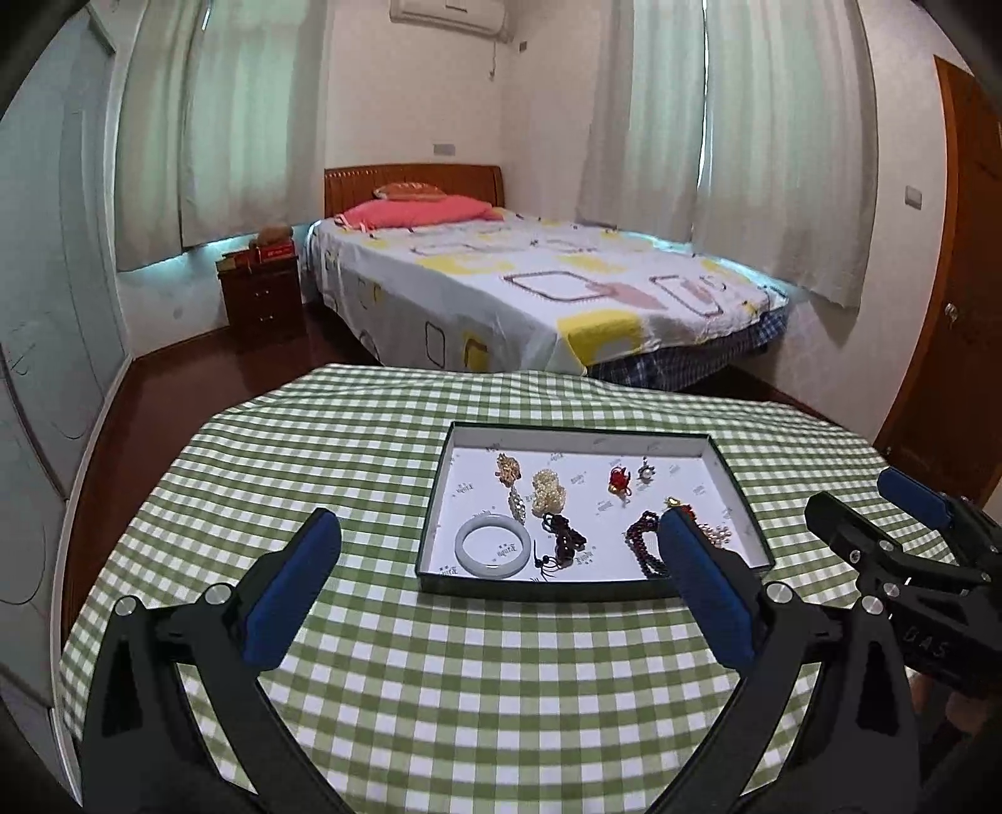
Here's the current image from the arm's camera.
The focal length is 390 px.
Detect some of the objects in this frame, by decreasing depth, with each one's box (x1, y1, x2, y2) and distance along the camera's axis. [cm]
1. red pillow: [335, 195, 502, 230]; 184.2 cm
2. wooden nightstand: [218, 258, 305, 347]; 173.0 cm
3. bed: [306, 164, 788, 390]; 78.1 cm
4. gold jewelry piece: [495, 453, 522, 489]; 41.6 cm
5. shallow jewelry tray: [416, 423, 775, 602]; 41.4 cm
6. small silver charm: [508, 485, 526, 525]; 37.9 cm
7. gold jewelry piece: [532, 470, 566, 518]; 37.2 cm
8. dark bead bracelet: [625, 512, 669, 579]; 31.6 cm
9. white bangle: [455, 514, 531, 580]; 30.7 cm
10. bed: [59, 366, 946, 814]; 21.1 cm

